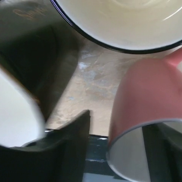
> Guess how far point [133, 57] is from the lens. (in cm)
~17.4 centimeters
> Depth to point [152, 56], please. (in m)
~0.169 meters
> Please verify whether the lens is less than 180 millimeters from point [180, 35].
yep
